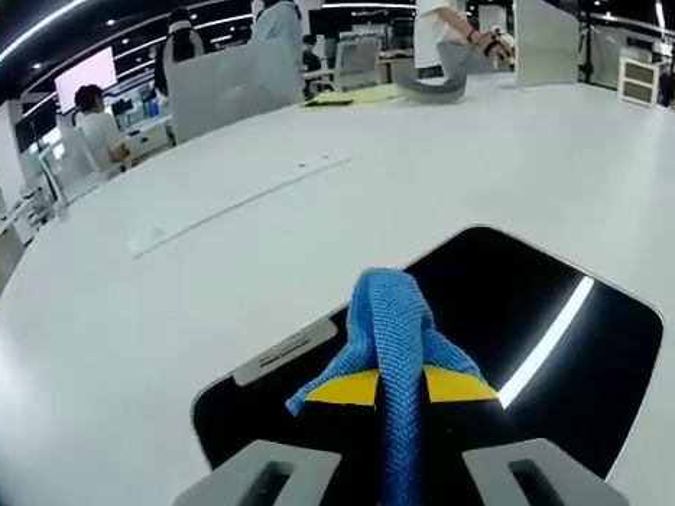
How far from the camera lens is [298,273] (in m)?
0.212

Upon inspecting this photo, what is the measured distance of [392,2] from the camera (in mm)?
4593

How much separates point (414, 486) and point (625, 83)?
1.442 meters

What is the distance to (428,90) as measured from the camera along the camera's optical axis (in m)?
0.592

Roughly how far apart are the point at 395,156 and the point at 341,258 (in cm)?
19.8

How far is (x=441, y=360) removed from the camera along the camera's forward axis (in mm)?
116

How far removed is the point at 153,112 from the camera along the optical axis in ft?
14.805

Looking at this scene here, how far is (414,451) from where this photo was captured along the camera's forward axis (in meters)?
0.079

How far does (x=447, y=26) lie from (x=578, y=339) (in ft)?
5.043

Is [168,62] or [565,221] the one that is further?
[168,62]

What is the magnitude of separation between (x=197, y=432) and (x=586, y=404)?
18.2cm

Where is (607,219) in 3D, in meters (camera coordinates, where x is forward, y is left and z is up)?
(0.186, -0.231, 0.027)

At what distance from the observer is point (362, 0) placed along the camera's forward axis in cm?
454.0

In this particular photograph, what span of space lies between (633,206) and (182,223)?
1.594 ft

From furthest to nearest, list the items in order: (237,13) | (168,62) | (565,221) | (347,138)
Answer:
(237,13)
(168,62)
(347,138)
(565,221)

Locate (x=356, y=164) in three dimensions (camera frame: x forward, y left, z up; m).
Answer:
(0.357, -0.021, 0.107)

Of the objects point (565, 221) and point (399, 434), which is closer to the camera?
point (399, 434)

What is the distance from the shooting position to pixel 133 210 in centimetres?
40.8

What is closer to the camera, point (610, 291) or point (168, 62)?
point (610, 291)

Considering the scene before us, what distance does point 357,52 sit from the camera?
2153 mm

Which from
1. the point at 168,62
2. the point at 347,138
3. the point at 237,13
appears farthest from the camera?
the point at 237,13

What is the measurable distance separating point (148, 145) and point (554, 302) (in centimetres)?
257.7

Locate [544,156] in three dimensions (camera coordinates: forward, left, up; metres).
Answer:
(0.301, -0.253, 0.119)
